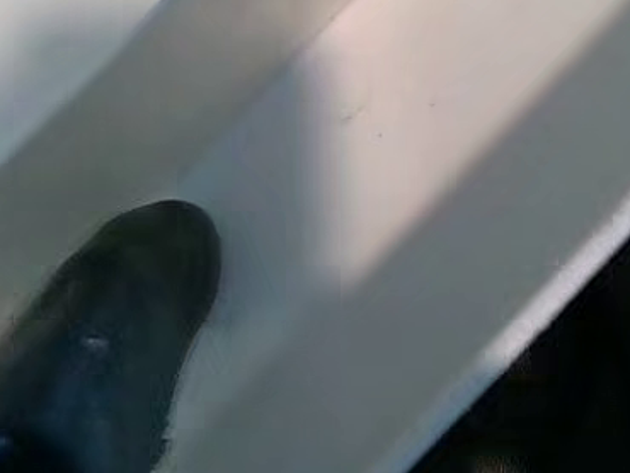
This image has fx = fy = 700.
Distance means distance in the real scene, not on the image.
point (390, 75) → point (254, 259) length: 0.04 meters
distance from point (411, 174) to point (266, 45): 0.03 meters
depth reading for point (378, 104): 0.11 meters
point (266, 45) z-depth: 0.11 meters
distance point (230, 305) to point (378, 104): 0.04 meters
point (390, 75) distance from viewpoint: 0.11 meters
